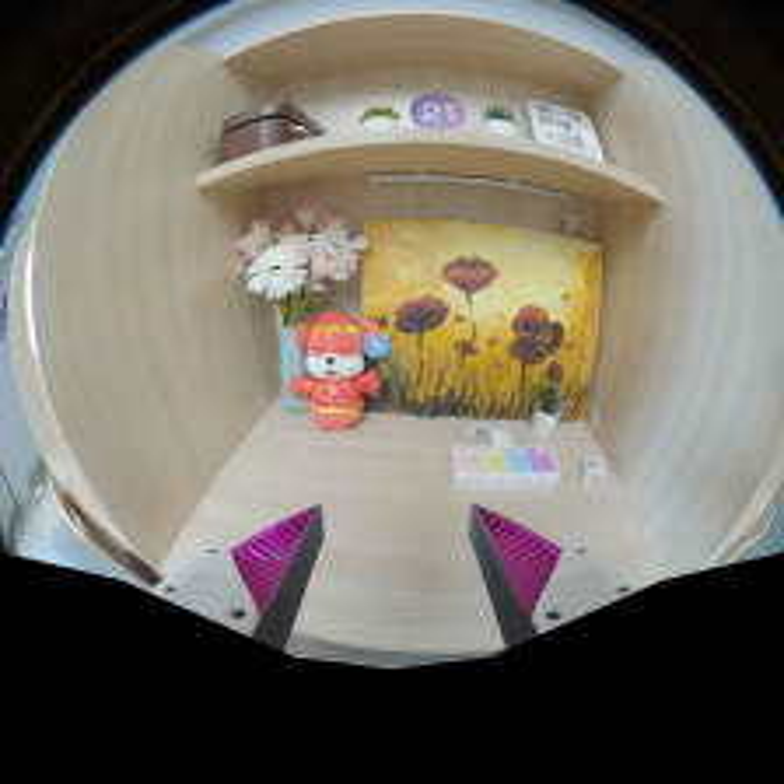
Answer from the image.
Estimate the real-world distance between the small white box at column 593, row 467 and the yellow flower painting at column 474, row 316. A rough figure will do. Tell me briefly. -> Close to 363mm.
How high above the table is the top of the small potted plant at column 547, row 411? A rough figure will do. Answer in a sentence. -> Its top is 122mm up.
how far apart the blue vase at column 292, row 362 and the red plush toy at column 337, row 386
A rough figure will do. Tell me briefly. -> roughly 114mm
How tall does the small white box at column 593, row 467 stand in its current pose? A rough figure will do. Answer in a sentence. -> It's 27mm tall.
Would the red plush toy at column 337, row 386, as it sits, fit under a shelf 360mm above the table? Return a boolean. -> true
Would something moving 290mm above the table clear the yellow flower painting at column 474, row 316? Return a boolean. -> false
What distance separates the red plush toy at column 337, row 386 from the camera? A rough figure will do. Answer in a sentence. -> That's 574mm.
